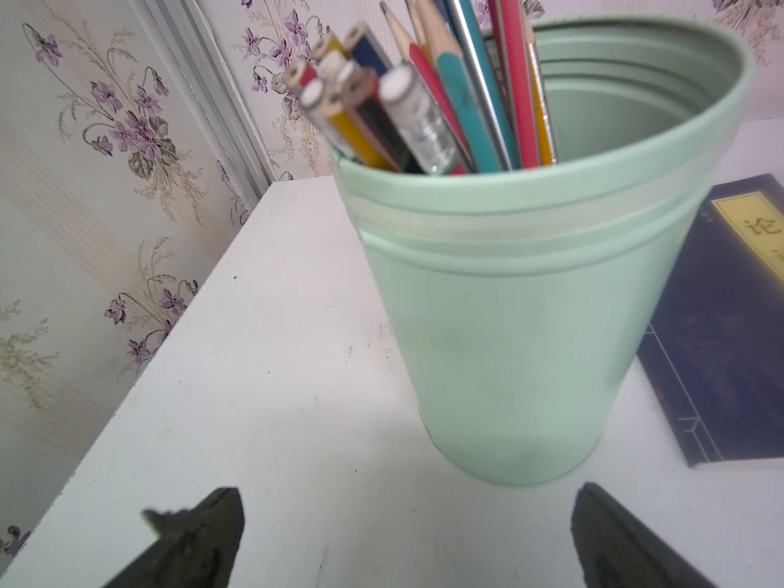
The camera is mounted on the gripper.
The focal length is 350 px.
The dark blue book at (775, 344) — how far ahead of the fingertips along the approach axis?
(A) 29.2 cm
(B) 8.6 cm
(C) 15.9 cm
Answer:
B
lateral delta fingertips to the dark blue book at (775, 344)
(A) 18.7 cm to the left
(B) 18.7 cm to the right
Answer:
B
